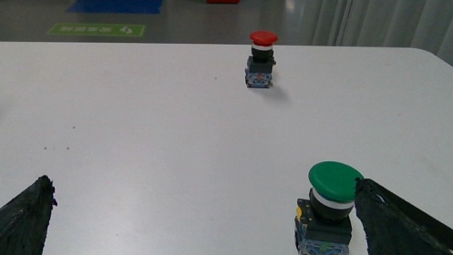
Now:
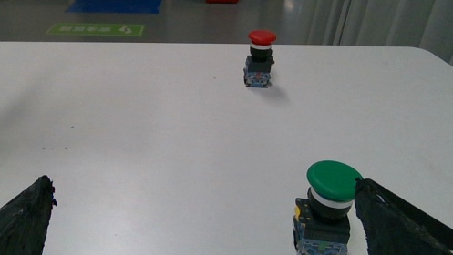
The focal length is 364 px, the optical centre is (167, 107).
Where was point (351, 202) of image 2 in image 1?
[352, 203]
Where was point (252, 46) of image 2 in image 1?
[253, 47]
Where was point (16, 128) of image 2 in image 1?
[18, 128]
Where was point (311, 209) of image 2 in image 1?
[312, 210]
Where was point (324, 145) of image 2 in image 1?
[326, 145]
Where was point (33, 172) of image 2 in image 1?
[33, 172]
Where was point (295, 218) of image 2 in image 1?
[297, 218]
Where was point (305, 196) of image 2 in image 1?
[307, 196]
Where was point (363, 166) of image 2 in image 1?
[365, 166]
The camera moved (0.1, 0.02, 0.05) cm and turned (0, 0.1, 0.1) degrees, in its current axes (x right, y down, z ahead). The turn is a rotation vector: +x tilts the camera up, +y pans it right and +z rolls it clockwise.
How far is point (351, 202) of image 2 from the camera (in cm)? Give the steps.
Same point in image 1: (352, 203)
Lens distortion: small
Corrected for the turn = (352, 203) rotated by (0, -0.1, -0.1) degrees = (351, 203)
Disparity in y = 203 - 202 = 1 px, too small to triangulate
Depth ≈ 23.1 cm
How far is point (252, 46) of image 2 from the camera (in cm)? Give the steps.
Same point in image 1: (253, 47)
Lens distortion: small
Corrected for the turn = (253, 47) rotated by (0, -0.1, -0.1) degrees = (252, 47)
Disparity in y = 47 - 46 = 1 px, too small to triangulate
Depth ≈ 49.2 cm
